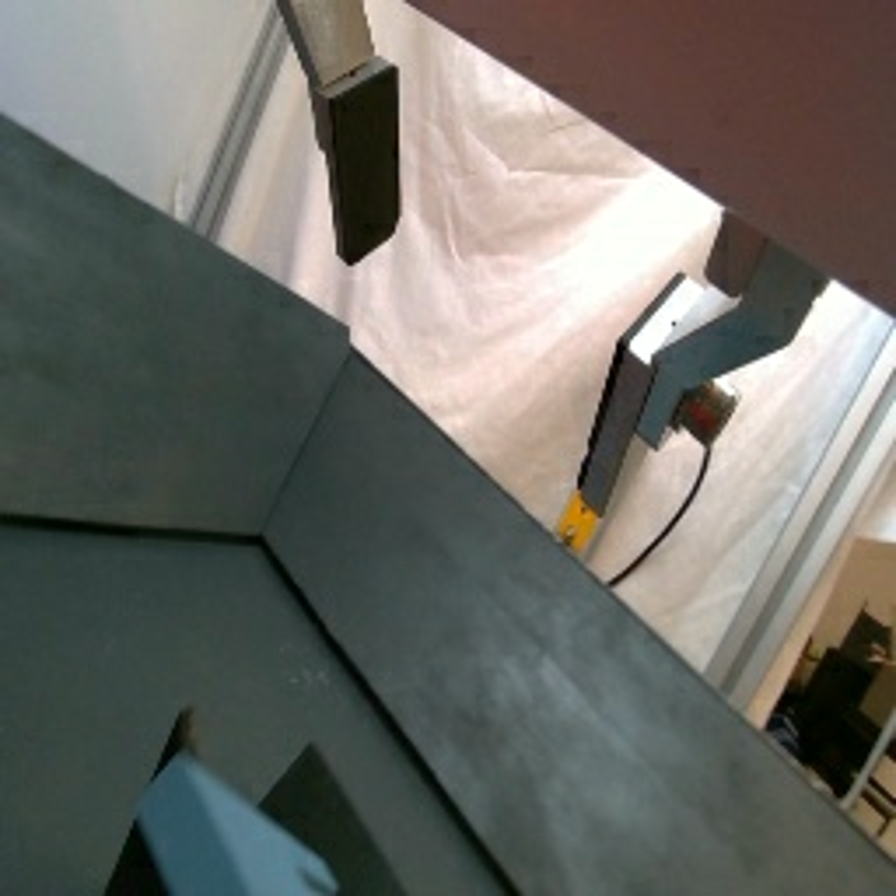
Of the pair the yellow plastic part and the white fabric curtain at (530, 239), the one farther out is the white fabric curtain.
